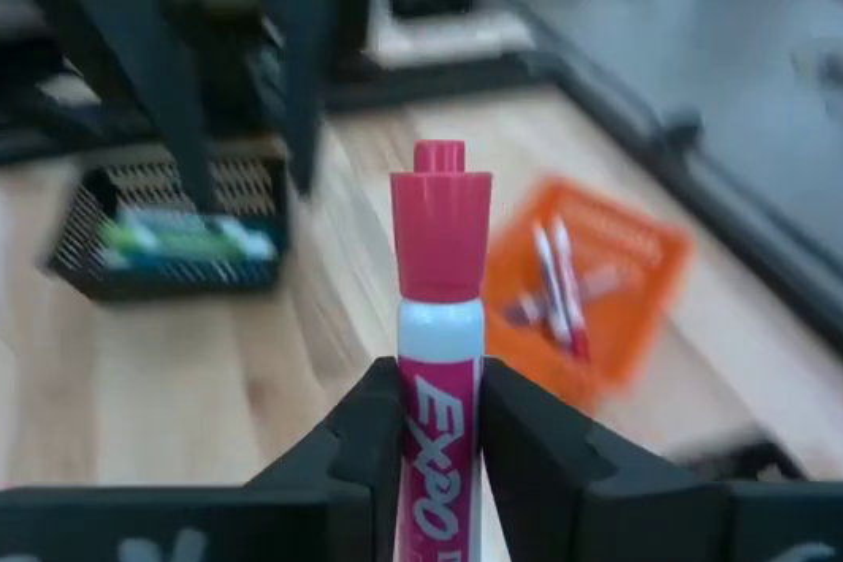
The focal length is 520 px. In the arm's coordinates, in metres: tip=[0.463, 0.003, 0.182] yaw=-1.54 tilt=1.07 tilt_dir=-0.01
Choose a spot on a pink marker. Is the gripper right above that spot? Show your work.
Pink marker: pixel (439, 341)
Going straight down, the gripper lands at: (440, 376)
Gap right in the image ≈ -0.003 m
Gap up in the image ≈ -0.004 m
Image right, in the arm's axes = (cos(yaw), sin(yaw)) = (cos(-1.54), sin(-1.54)) = (0.031, -1.000)
Image up, in the arm's axes = (-sin(yaw), cos(yaw)) = (1.000, 0.031)
Move = gap right × image right + gap up × image up = -0.003 × (0.031, -1.000) + (-0.004) × (1.000, 0.031) = (-0.004, 0.003) m
Goal = tip + move = (0.463, 0.003) + (-0.004, 0.003) = (0.459, 0.006) m
Length of the move = √((-0.004)² + 0.003²) = 0.005 m
Lined up (within 0.02 m)? 0.005 < 0.02, so yes
